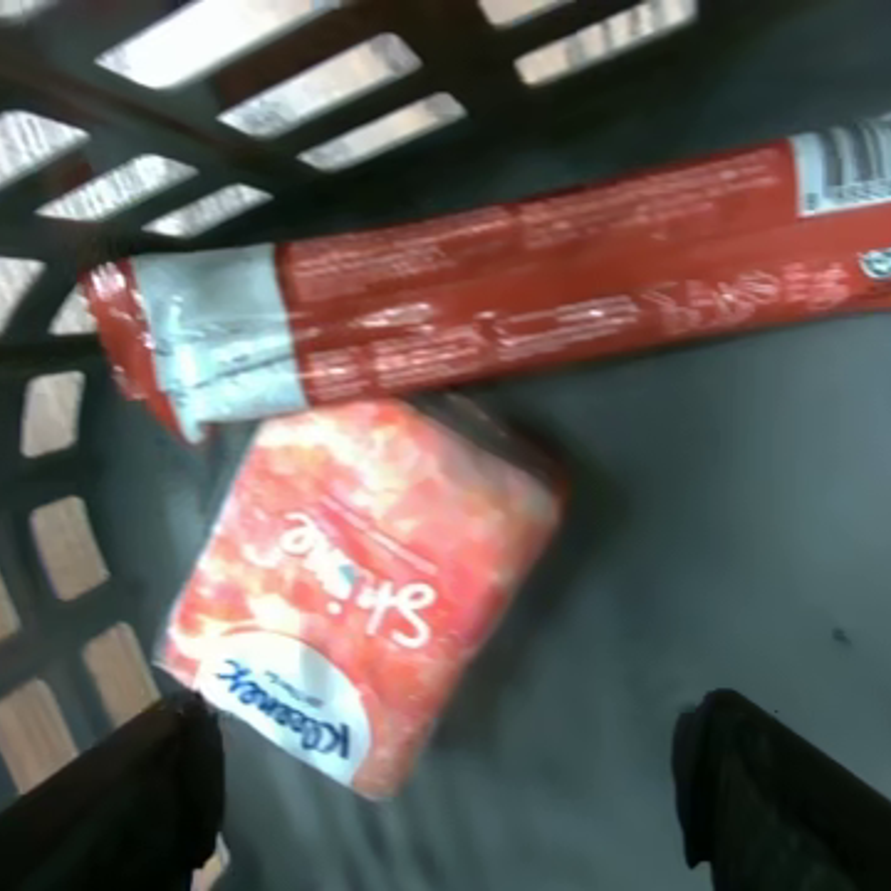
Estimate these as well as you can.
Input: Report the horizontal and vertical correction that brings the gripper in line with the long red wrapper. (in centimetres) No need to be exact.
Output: Centering the claw on the long red wrapper means moving it 2 cm to the right and 5 cm up.
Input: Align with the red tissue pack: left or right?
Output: Measured against the claw, the red tissue pack lies left.
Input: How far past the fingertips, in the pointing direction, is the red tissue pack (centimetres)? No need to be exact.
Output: The approach depth from the fingertips to the red tissue pack is about 5 cm.
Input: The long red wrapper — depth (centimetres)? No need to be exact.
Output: The camera sees the long red wrapper at a depth of 13 cm.
